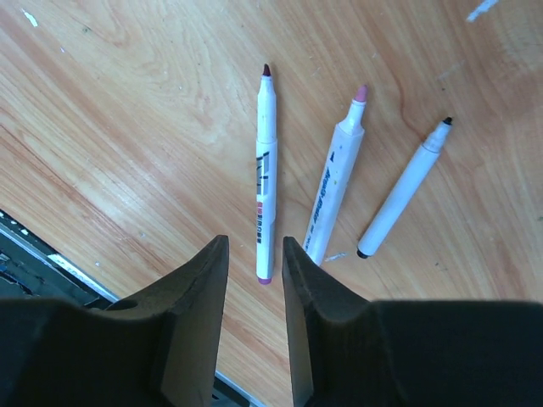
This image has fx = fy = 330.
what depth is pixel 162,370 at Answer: 6.1 cm.
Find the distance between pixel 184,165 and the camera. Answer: 17.7 cm.
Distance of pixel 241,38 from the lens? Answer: 13.4 cm.
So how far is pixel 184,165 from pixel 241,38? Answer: 7.2 cm.
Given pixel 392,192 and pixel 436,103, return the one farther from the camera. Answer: Pixel 392,192.
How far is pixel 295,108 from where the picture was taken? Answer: 14.7 cm.
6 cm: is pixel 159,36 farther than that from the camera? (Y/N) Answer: Y.
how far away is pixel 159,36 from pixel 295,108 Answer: 6.5 cm.
